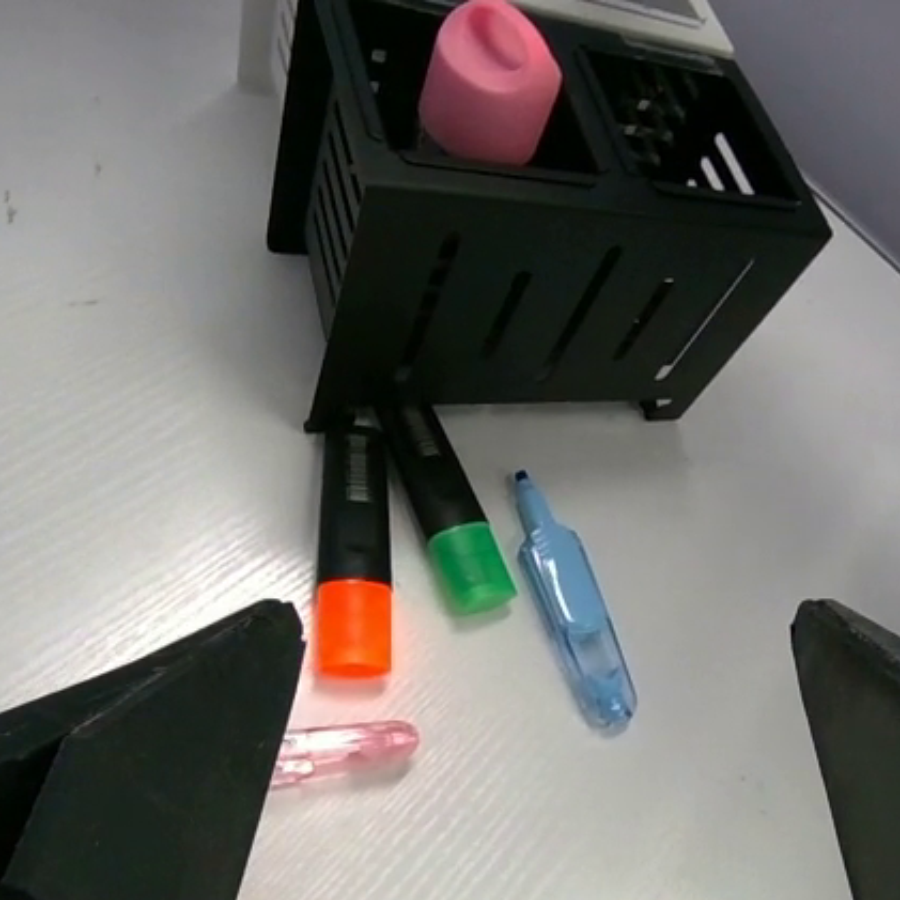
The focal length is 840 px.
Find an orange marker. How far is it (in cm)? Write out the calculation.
Position in the image: (349, 599)
Opposite edges: (319, 551), (388, 551)
Size in the image = 388 − 319 = 69 px
True size ≈ 2.5 cm
Distance from the camera = focal length × true size / size in the image = 840 × 2.5 / 69 = 30.4 cm
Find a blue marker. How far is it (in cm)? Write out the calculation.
Position in the image: (554, 561)
Opposite edges: (518, 474), (622, 727)
Size in the image = √((622 − 518)² + (727 − 474)²) = 274 px
True size ≈ 11.7 cm
Distance from the camera = focal length × true size / size in the image = 840 × 11.7 / 274 = 35.9 cm
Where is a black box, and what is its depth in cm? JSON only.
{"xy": [601, 272], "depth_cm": 30.8}
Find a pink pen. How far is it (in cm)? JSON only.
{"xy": [349, 747], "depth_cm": 28.6}
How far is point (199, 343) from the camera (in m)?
0.342
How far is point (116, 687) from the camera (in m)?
0.101
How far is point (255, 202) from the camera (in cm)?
38.9
